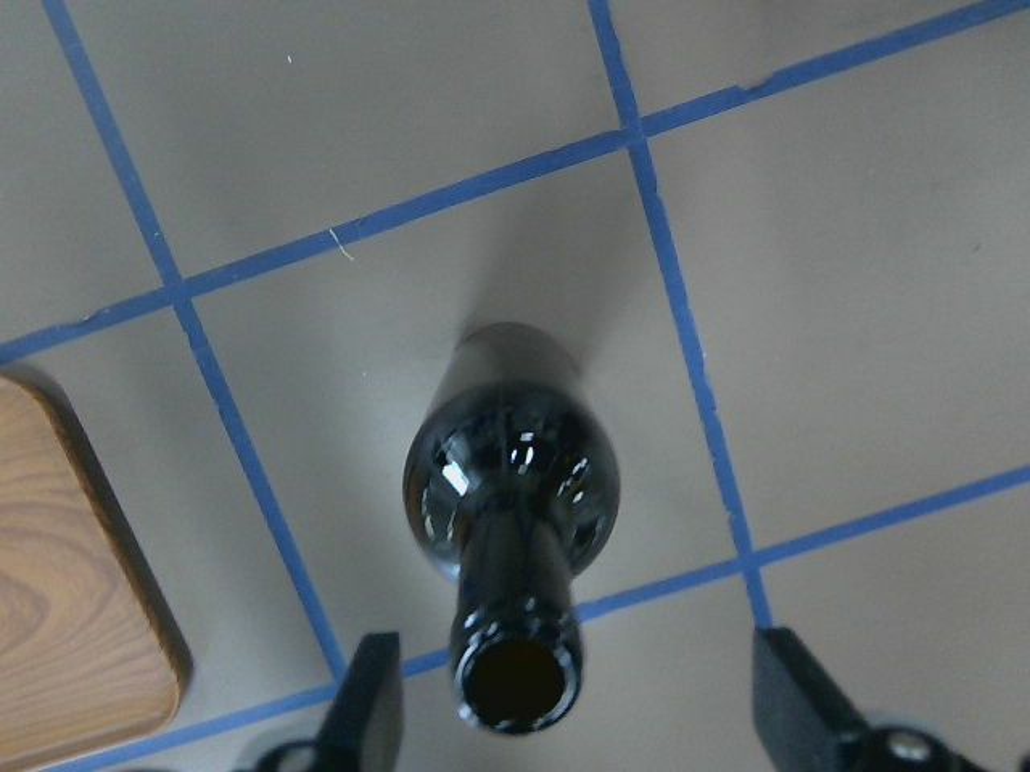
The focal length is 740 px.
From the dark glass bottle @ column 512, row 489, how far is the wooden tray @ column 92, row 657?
Around 14 inches

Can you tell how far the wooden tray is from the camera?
Around 17 inches

